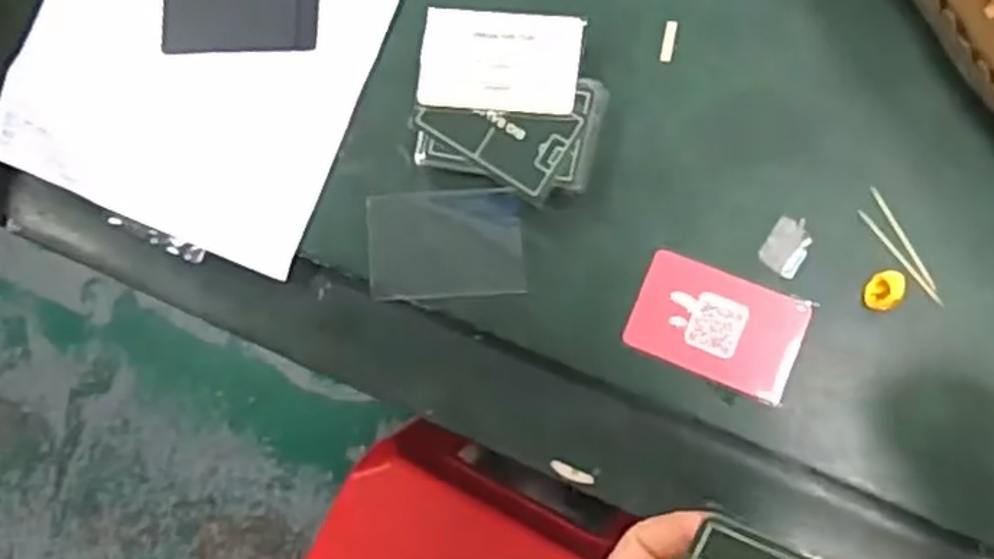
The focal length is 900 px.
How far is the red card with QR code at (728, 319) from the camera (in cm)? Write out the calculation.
Edges: (636, 295), (797, 357)
Physical size ≈ 9.0 cm
Size in the image = √((797 - 636)² + (357 - 295)²) = 173 px
Depth = focal length · physical size / size in the image = 900 · 9.0 / 173 = 46.8 cm
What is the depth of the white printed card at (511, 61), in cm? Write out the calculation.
Edges: (419, 58), (579, 68)
Physical size ≈ 8.6 cm
Size in the image = √((579 - 419)² + (68 - 58)²) = 160 px
Depth = focal length · physical size / size in the image = 900 · 8.6 / 160 = 48.4 cm
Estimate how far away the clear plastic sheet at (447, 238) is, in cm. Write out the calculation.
Edges: (367, 244), (524, 245)
Physical size ≈ 8.5 cm
Size in the image = √((524 - 367)² + (245 - 244)²) = 157 px
Depth = focal length · physical size / size in the image = 900 · 8.5 / 157 = 48.7 cm
